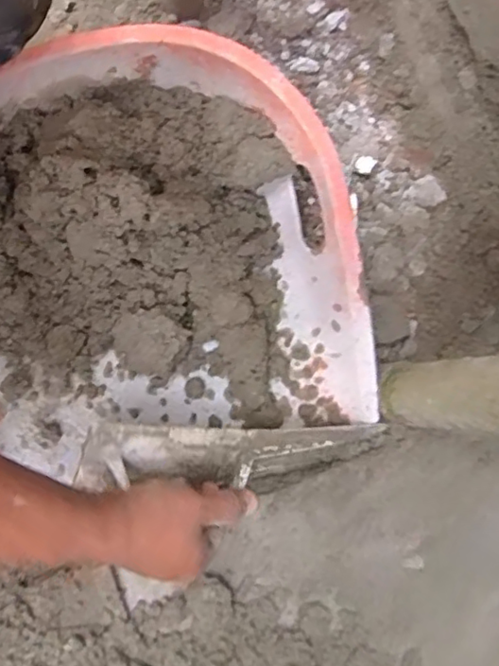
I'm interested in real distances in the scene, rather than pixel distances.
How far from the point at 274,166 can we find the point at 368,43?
27.4 cm

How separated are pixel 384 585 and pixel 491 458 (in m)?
0.17

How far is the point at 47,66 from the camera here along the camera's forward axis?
1.661 ft

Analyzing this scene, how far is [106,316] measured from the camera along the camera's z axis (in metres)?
0.57

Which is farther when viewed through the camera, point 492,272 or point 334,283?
point 492,272

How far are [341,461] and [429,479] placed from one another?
0.09m

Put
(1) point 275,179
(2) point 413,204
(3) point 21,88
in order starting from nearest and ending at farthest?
1. (3) point 21,88
2. (1) point 275,179
3. (2) point 413,204

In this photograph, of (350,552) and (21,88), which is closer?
(21,88)

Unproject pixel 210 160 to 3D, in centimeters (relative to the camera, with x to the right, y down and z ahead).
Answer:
(-4.1, -17.1, 55.6)

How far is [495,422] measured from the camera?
0.46 meters

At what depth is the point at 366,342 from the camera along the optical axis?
23.42 inches

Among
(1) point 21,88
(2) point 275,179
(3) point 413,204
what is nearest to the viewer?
(1) point 21,88

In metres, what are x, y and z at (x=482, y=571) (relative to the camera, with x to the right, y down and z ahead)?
(0.204, 0.212, 0.642)

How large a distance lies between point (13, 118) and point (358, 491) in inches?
19.67

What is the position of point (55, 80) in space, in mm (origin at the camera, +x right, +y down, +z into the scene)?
(-191, -251, 525)

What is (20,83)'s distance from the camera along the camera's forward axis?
50.6cm

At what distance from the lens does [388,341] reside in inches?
26.68

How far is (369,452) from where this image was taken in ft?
2.08

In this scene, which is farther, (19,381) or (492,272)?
(492,272)

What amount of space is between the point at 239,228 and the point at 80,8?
1.108ft

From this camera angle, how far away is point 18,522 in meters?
0.37

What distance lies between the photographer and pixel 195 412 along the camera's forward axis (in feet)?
2.00

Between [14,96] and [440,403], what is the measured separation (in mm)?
466
